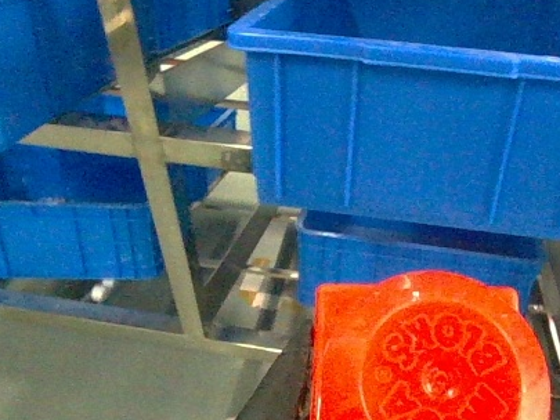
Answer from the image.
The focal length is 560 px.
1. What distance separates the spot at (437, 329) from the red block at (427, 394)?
0.9 centimetres
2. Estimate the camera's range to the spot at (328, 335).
7.7 centimetres
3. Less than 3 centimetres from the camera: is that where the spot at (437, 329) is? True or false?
false
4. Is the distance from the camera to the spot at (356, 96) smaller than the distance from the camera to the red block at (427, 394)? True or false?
false
